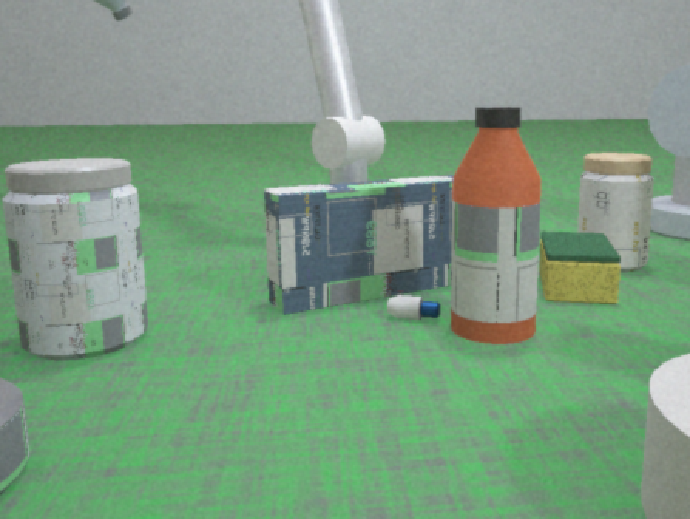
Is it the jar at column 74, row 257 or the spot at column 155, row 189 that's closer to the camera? The jar at column 74, row 257 is in front.
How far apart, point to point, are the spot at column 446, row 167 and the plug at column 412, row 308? I get 100.6 cm.
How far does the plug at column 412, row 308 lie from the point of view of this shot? It's roughly 45.7 cm from the lens.
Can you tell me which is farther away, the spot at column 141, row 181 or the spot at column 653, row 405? My answer is the spot at column 141, row 181.
